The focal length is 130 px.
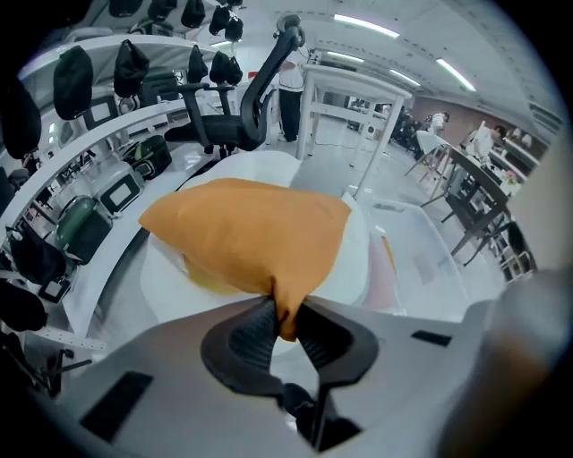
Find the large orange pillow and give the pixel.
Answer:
(246,233)

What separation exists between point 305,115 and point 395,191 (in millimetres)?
1204

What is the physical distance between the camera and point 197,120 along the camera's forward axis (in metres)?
0.471

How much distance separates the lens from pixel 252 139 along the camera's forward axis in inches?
26.81

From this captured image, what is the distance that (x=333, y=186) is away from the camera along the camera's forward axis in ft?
3.568

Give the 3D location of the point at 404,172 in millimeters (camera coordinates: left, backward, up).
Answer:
(-1926, -1678, 930)

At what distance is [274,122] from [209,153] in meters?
1.202

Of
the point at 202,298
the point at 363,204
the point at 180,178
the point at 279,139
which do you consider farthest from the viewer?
the point at 279,139

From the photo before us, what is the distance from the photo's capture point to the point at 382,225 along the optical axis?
0.633 meters

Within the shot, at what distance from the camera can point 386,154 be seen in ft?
7.102

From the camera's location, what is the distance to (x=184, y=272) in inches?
13.53

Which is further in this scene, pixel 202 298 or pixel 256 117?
pixel 256 117

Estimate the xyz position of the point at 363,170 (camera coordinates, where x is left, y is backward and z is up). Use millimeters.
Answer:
(-932, -1399, 702)

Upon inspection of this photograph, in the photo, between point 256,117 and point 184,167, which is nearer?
point 256,117

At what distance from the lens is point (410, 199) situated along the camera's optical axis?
1.153m

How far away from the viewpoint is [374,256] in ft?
1.234

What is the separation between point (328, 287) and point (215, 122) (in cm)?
94.1

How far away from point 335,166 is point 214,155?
1.196m
